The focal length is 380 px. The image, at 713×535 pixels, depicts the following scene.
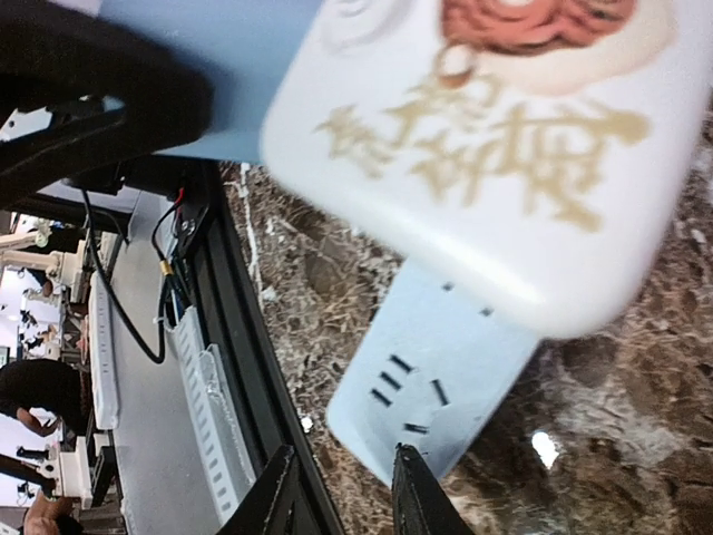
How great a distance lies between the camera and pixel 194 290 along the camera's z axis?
304 mm

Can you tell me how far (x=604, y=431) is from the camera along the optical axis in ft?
0.279

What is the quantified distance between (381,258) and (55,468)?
89.7 cm

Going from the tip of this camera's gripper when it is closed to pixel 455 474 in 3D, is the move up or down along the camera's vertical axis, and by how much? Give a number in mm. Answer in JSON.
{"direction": "down", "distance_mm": 20}

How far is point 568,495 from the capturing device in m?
0.087

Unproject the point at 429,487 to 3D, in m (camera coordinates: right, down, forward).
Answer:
(0.018, 0.046, 0.071)

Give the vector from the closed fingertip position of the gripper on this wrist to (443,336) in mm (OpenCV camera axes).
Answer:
(26, -33, 8)

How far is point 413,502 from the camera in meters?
0.068

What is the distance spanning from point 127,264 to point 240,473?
1.486 feet

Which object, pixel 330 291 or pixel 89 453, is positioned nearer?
pixel 330 291

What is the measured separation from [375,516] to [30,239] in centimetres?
121.0

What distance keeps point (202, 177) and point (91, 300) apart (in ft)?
1.695

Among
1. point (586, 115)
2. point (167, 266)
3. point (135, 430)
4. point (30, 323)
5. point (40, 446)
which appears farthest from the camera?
point (30, 323)

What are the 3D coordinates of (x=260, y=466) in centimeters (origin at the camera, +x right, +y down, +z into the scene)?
(-5.0, 11.6, 20.0)

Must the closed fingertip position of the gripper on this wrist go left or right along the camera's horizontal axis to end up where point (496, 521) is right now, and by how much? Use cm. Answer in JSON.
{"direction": "right", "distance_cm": 5.0}

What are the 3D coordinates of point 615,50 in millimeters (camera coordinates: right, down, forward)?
(26, -21, 27)

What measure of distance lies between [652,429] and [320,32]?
0.398ft

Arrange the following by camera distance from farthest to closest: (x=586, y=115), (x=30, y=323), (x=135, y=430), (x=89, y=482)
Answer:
(x=30, y=323) → (x=89, y=482) → (x=135, y=430) → (x=586, y=115)

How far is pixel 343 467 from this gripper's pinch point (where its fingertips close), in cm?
7.1

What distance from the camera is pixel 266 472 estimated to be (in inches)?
3.05

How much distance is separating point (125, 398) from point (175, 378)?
0.241 m

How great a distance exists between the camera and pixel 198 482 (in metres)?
0.255

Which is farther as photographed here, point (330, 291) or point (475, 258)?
point (330, 291)

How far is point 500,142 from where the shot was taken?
1.35 inches

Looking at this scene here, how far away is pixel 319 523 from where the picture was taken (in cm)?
15.9

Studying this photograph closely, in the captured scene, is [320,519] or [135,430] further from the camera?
[135,430]

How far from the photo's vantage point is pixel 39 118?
230 millimetres
